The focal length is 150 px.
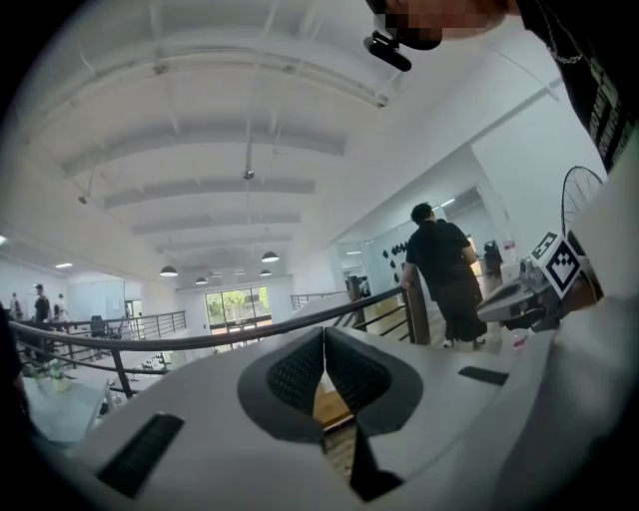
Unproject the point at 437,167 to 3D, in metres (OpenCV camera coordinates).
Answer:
(1.313, -0.983, 1.303)

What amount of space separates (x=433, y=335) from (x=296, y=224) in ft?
16.128

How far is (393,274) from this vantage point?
4.118m

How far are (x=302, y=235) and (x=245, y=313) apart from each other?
14.395 ft

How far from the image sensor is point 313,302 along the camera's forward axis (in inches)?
104.67

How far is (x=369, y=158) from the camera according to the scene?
205.6 cm

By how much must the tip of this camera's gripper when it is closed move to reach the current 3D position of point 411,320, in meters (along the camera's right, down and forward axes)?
(1.048, 0.721, 1.406)

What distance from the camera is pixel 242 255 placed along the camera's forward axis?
603.3 cm

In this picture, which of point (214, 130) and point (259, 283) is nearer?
point (214, 130)

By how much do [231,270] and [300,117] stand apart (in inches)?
236.39

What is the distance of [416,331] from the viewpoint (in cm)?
150.6

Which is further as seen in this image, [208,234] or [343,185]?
[208,234]

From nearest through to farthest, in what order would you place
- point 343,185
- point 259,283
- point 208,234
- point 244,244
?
point 343,185
point 208,234
point 244,244
point 259,283

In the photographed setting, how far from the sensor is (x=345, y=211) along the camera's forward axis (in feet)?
9.205

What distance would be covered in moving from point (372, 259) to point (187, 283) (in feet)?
24.720

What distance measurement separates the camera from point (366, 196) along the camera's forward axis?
7.422 feet

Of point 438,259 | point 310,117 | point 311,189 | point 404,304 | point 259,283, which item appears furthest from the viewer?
point 259,283

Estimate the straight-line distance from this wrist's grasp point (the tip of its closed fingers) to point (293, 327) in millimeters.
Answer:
1061

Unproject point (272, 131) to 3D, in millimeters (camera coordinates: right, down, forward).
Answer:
(-767, -1941, 1923)

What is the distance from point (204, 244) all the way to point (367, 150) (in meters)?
5.648

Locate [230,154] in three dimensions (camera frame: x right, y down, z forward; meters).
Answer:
(-1.628, -1.804, 2.175)

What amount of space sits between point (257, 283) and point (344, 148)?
5956 mm

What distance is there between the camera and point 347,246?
4.771 m

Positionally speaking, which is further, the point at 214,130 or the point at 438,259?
the point at 214,130

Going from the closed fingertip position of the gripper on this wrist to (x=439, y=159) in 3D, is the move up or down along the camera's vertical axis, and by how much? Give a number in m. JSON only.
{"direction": "up", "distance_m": 1.050}

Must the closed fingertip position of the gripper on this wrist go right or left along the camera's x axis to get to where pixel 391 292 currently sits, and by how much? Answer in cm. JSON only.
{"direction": "right", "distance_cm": 75.8}

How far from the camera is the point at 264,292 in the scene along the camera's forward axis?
21.391 ft
